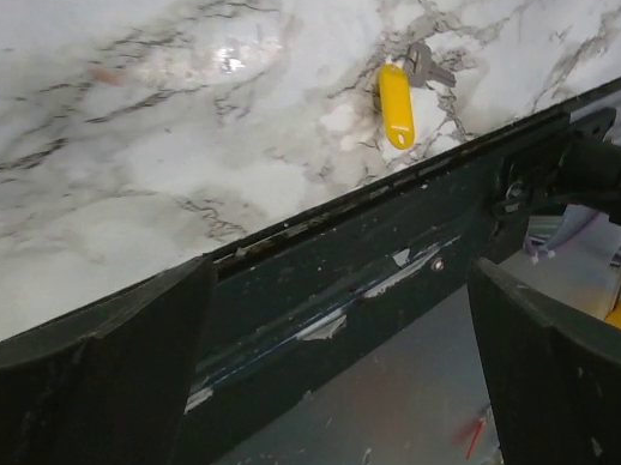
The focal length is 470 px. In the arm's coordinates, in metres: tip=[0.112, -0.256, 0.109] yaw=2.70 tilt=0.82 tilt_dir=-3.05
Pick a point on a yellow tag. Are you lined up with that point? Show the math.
Yellow tag: at (392, 79)
Going straight down, the gripper lands at: (200, 176)
Offset right in the picture ≈ 0.113 m
Offset up in the picture ≈ 0.028 m
Picture right, in the arm's axes = (cos(yaw), sin(yaw)) = (cos(2.70), sin(2.70)) = (-0.904, 0.427)
Picture up, in the arm's axes = (-sin(yaw), cos(yaw)) = (-0.427, -0.904)
Move = offset right × picture right + offset up × picture up = 0.113 × (-0.904, 0.427) + 0.028 × (-0.427, -0.904) = (-0.114, 0.023) m
New position = tip + move = (0.112, -0.256) + (-0.114, 0.023) = (-0.002, -0.233) m
Distance to move = √((-0.114)² + 0.023²) = 0.116 m
Lined up (within 0.02 m)? 0.116 ≥ 0.02, so no
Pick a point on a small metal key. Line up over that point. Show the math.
Small metal key: at (421, 70)
Going straight down, the gripper lands at: (200, 176)
Offset right in the picture ≈ 0.144 m
Offset up in the picture ≈ 0.027 m
Picture right, in the arm's axes = (cos(yaw), sin(yaw)) = (cos(2.70), sin(2.70)) = (-0.904, 0.427)
Picture up, in the arm's axes = (-sin(yaw), cos(yaw)) = (-0.427, -0.904)
Move = offset right × picture right + offset up × picture up = 0.144 × (-0.904, 0.427) + 0.027 × (-0.427, -0.904) = (-0.142, 0.037) m
New position = tip + move = (0.112, -0.256) + (-0.142, 0.037) = (-0.030, -0.219) m
Distance to move = √((-0.142)² + 0.037²) = 0.147 m
Lined up to begin with (within 0.02 m)? 0.147 ≥ 0.02, so no
